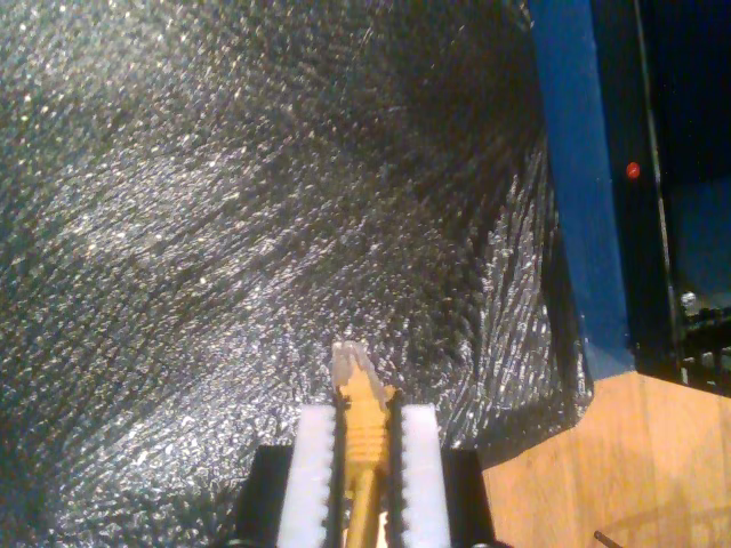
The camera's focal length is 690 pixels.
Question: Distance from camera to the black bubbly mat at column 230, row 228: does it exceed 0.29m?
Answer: yes

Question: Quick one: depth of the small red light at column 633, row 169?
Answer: Seen from the camera, the small red light at column 633, row 169 lies at a depth of 0.479m.

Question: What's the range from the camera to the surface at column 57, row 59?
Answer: The distance between the camera and the surface at column 57, row 59 comes out to 0.329m.

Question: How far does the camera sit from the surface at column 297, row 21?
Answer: From the lens, the surface at column 297, row 21 is about 0.370m away.

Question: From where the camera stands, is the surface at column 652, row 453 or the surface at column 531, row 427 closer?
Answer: Looking at the surface at column 652, row 453 and the surface at column 531, row 427, what sits nearer the lens is the surface at column 531, row 427.

